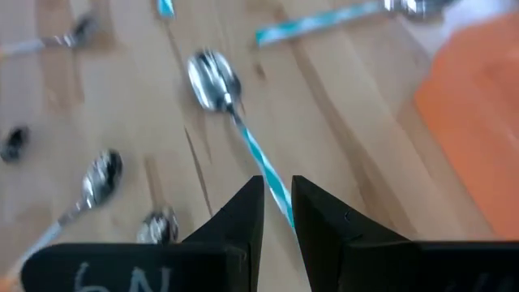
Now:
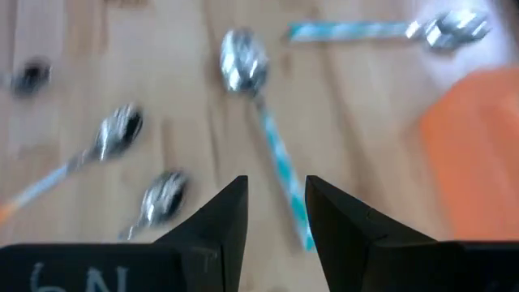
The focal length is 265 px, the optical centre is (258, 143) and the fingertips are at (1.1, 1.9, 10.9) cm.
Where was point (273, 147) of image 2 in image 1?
[261, 160]
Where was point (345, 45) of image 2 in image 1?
[317, 36]
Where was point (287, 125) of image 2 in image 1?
[270, 133]
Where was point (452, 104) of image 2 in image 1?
[441, 72]
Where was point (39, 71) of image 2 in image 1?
[20, 136]
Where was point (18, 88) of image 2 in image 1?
[3, 156]
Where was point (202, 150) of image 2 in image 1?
[187, 178]
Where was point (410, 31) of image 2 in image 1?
[388, 3]
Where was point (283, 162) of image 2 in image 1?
[274, 174]
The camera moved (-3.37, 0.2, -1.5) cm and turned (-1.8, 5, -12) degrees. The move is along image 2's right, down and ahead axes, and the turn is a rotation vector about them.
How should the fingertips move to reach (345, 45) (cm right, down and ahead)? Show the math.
In image 1: (317, 36)
Lens distortion: small
With the camera's turn undone = (317, 36) rotated by (1.8, -5, 12) degrees = (315, 41)
Disparity in x = 315 - 345 = -30 px
Pixels from centre = 315 - 258 = 57 px
Depth = (focal length * move right - pixels from centre * move ahead) / disparity = (265 * (-3.37) - 57 * (-1.5)) / (-30) = (-893.05 - (-85.5)) / (-30) = -807.55 / (-30) = 26.9 cm
Right of the camera = (x - centre x) * depth / focal length = (345 - 258) * 26.9 / 265 = 8.8 cm
Down from the camera = (y - centre y) * depth / focal length = (45 - 143) * 26.9 / 265 = -9.9 cm
From the fingertips = (right, down, depth) - fingertips = (8.8, -9.9, 26.9) - (1.1, 1.9, 10.9) = (7.7, -11.8, 16.0) cm
Between the fingers? no
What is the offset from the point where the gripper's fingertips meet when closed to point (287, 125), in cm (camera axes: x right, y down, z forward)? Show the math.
In image 1: (270, 133)
Lens distortion: small
With the camera's turn undone = (270, 133) rotated by (1.8, -5, 12) degrees = (250, 125)
Disparity in x = 250 - 287 = -37 px
Pixels from centre = 250 - 258 = -8 px
Depth = (focal length * move right - pixels from centre * move ahead) / disparity = (265 * (-3.37) - (-8) * (-1.5)) / (-37) = (-893.05 - 12) / (-37) = -905.05 / (-37) = 24.5 cm
Right of the camera = (x - centre x) * depth / focal length = (287 - 258) * 24.5 / 265 = 2.7 cm
Down from the camera = (y - centre y) * depth / focal length = (125 - 143) * 24.5 / 265 = -1.7 cm
From the fingertips = (right, down, depth) - fingertips = (2.7, -1.7, 24.5) - (1.1, 1.9, 10.9) = (1.6, -3.6, 13.6) cm
Between the fingers? no
